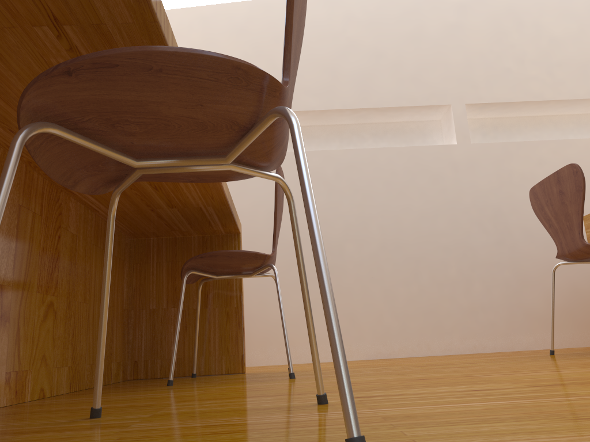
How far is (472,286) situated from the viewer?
2843 millimetres

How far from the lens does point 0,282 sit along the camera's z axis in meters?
1.11

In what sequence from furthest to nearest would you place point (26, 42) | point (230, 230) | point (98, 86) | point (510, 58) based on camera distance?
1. point (510, 58)
2. point (230, 230)
3. point (26, 42)
4. point (98, 86)

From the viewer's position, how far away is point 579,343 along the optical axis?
2780 millimetres

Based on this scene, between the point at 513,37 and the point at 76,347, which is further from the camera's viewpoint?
the point at 513,37

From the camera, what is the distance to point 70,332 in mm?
1459

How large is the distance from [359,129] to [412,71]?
1.55 feet

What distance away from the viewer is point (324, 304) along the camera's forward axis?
18.5 inches

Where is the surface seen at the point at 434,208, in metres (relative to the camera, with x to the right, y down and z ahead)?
(0.80, -0.07, 2.95)

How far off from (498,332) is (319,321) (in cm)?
98

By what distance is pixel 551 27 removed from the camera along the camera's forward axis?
3.25 metres

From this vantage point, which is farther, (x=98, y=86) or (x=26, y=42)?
(x=26, y=42)

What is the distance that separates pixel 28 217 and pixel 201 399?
632 millimetres

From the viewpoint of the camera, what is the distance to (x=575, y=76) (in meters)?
3.17

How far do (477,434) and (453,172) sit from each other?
8.77ft

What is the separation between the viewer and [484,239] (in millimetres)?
2909

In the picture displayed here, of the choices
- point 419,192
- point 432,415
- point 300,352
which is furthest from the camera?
point 419,192

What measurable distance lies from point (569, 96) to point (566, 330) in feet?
4.65

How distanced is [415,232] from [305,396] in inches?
82.3

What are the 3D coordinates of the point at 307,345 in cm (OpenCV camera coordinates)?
(7, 67, 275)

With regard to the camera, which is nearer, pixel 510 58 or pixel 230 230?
pixel 230 230

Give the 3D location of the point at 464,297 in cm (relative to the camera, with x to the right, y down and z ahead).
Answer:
(94, 43, 283)

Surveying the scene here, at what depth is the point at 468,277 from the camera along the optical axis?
112 inches
